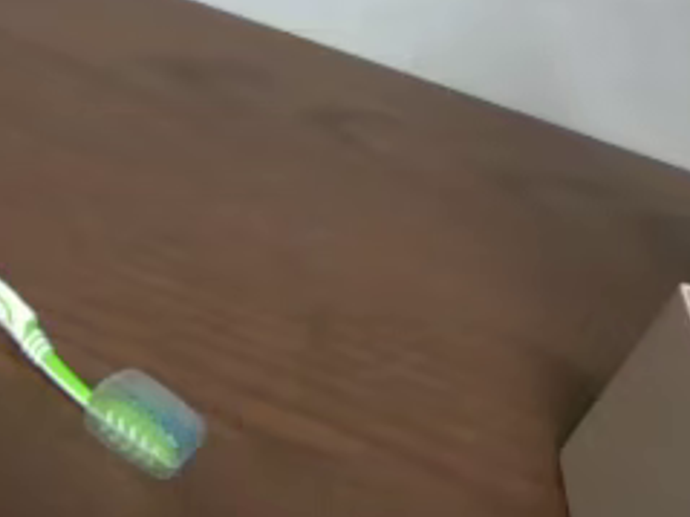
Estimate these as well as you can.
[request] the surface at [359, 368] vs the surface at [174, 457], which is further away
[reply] surface at [359, 368]
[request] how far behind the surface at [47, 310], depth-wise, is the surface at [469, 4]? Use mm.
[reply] 254
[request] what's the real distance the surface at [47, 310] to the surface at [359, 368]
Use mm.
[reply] 122
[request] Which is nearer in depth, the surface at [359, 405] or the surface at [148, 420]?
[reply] surface at [148, 420]
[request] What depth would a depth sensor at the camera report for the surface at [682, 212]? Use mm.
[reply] 598
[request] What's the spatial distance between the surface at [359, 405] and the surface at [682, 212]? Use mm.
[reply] 328
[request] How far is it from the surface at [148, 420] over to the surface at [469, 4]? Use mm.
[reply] 387
